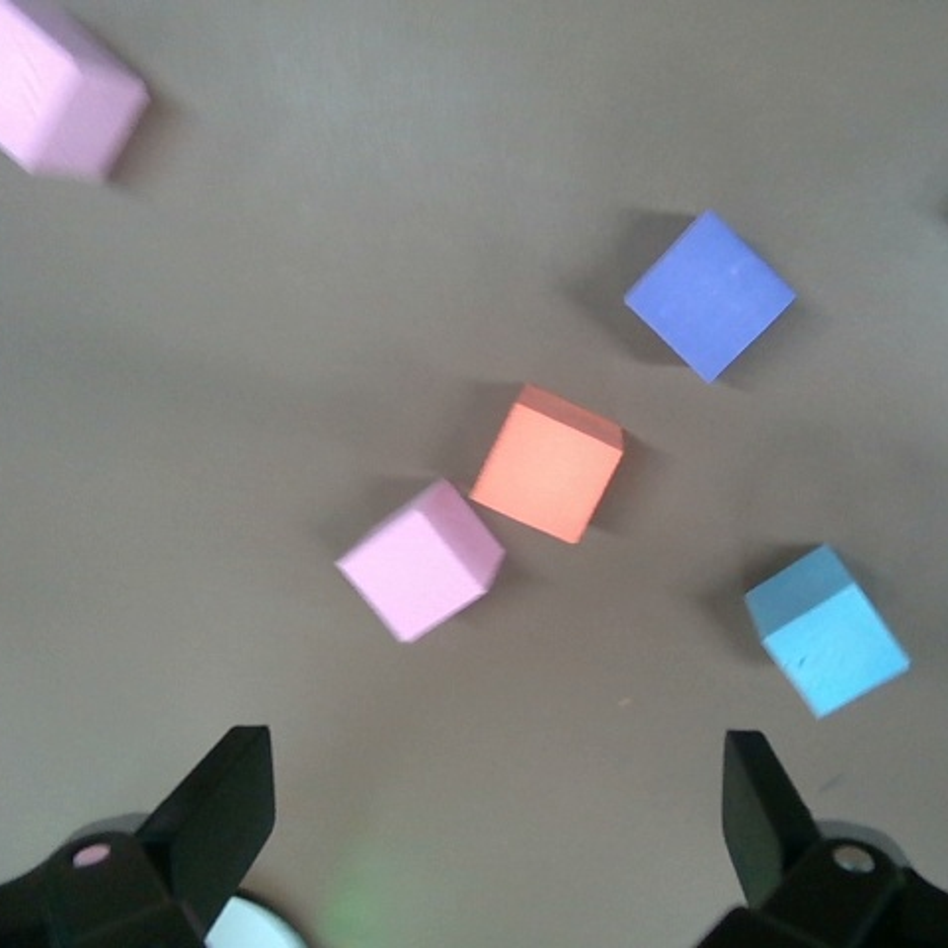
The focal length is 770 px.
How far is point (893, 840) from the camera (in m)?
0.525
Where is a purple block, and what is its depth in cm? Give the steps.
Position in the image: (427, 561)
Endpoints: (372, 605), (478, 522)
Size in the image = sqrt((478 - 372)**2 + (605 - 522)**2) = 135 px
True size ~ 8.0 cm
Depth = focal length * true size / size in the image = 770 * 8.0 / 135 = 45.6 cm
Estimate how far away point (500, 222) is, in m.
0.433
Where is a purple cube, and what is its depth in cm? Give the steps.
Position in the image: (708, 297)
Endpoints: (665, 253), (753, 341)
Size in the image = sqrt((753 - 665)**2 + (341 - 253)**2) = 124 px
True size ~ 6.2 cm
Depth = focal length * true size / size in the image = 770 * 6.2 / 124 = 38.5 cm
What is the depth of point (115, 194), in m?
0.449
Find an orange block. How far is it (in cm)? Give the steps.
Position in the image: (550, 465)
Endpoints: (523, 521), (577, 407)
Size in the image = sqrt((577 - 523)**2 + (521 - 407)**2) = 126 px
True size ~ 7.2 cm
Depth = focal length * true size / size in the image = 770 * 7.2 / 126 = 44.0 cm
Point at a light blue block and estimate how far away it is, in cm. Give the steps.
Position in the image: (822, 631)
Endpoints: (782, 571), (862, 691)
Size in the image = sqrt((862 - 782)**2 + (691 - 571)**2) = 144 px
True size ~ 8.1 cm
Depth = focal length * true size / size in the image = 770 * 8.1 / 144 = 43.3 cm
